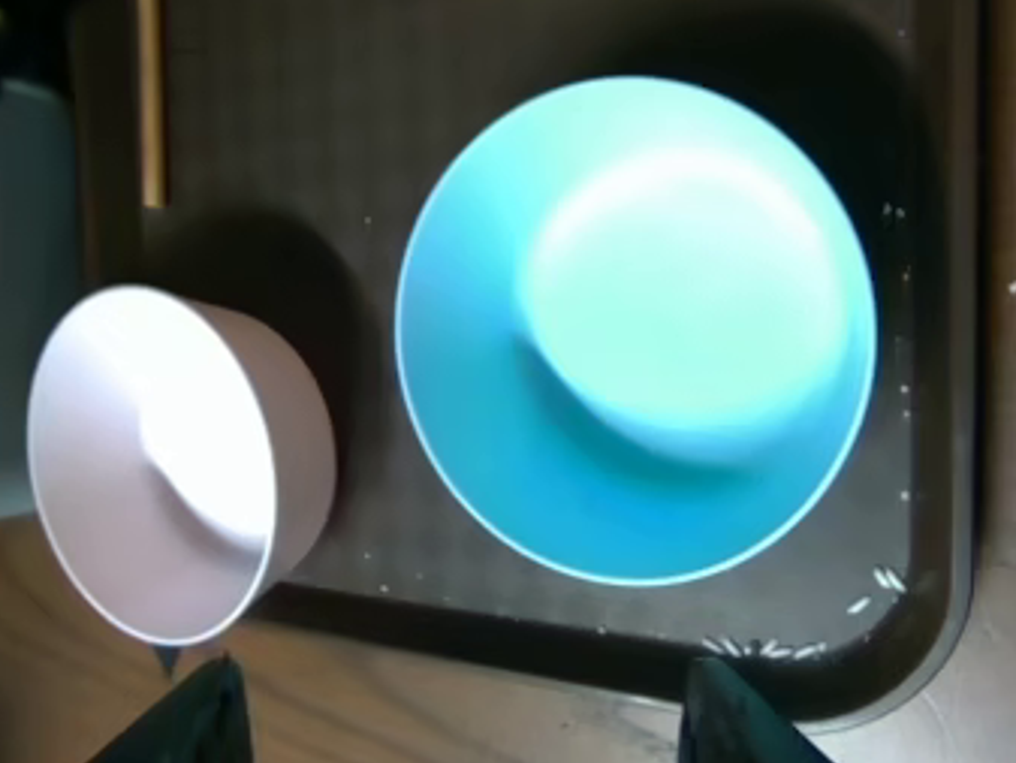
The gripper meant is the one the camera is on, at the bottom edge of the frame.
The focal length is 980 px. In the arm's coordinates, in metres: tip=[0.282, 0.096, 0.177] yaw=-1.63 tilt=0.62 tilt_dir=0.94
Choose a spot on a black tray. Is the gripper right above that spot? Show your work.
Black tray: pixel (357, 43)
Going straight down, the gripper lands at: (798, 474)
Gap right in the picture ≈ -0.147 m
Gap up in the picture ≈ 0.119 m
Picture right, in the arm's axes = (cos(yaw), sin(yaw)) = (cos(-1.63), sin(-1.63)) = (-0.059, -0.998)
Picture up, in the arm's axes = (-sin(yaw), cos(yaw)) = (0.998, -0.059)
Move = gap right · picture right + gap up · picture up = -0.147 · (-0.059, -0.998) + 0.119 · (0.998, -0.059) = (0.127, 0.140) m
New position = tip + move = (0.282, 0.096) + (0.127, 0.140) = (0.409, 0.236) m
Distance to move = √(0.127² + 0.140²) = 0.189 m
Lined up (within 0.02 m)? 0.189 ≥ 0.02, so no
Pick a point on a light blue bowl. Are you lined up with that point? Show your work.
Light blue bowl: pixel (637, 303)
Going straight down, the gripper lands at: (798, 474)
Gap right in the picture ≈ -0.049 m
Gap up in the picture ≈ 0.038 m
Picture right, in the arm's axes = (cos(yaw), sin(yaw)) = (cos(-1.63), sin(-1.63)) = (-0.059, -0.998)
Picture up, in the arm's axes = (-sin(yaw), cos(yaw)) = (0.998, -0.059)
Move = gap right · picture right + gap up · picture up = -0.049 · (-0.059, -0.998) + 0.038 · (0.998, -0.059) = (0.041, 0.047) m
New position = tip + move = (0.282, 0.096) + (0.041, 0.047) = (0.323, 0.143) m
Distance to move = √(0.041² + 0.047²) = 0.062 m
Lined up (within 0.02 m)? 0.062 ≥ 0.02, so no
